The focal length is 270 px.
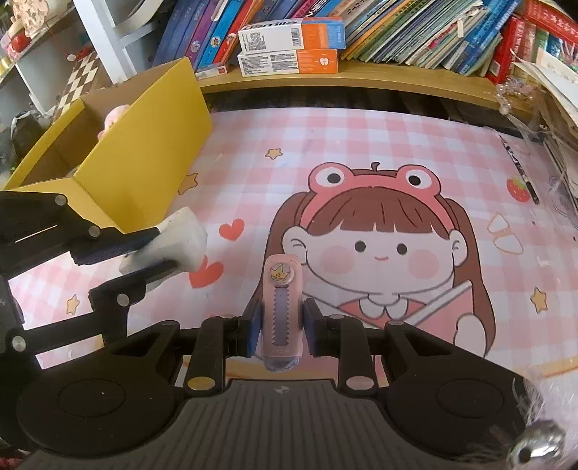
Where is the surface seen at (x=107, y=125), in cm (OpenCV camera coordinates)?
(-18.8, -12.5, 22.9)

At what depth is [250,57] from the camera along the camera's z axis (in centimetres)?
32.7

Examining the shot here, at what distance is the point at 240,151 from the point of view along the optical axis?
0.319 metres

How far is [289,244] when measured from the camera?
0.236m

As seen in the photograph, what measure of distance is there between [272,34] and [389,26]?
174mm

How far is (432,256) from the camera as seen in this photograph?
207mm

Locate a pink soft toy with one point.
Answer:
(113,118)

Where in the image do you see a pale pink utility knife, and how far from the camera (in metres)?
(280, 307), 0.142 metres

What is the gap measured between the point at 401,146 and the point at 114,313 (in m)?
0.321

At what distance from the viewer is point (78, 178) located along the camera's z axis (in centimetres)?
16.1

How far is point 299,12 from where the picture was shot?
0.292 metres

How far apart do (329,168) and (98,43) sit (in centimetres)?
42.6

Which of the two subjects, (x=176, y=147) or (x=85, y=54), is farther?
(x=85, y=54)

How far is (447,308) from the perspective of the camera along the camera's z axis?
18.1cm

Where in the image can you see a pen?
[520, 169]

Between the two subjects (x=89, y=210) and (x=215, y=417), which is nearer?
(x=215, y=417)

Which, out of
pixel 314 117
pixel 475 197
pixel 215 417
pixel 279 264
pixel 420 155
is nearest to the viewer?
pixel 215 417

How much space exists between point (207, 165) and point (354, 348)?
29.4 centimetres

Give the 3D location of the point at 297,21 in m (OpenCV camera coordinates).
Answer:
(0.024, -0.303, 0.280)

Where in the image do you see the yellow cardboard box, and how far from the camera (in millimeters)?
[144,144], 229 millimeters

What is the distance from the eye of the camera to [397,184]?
25.4 cm
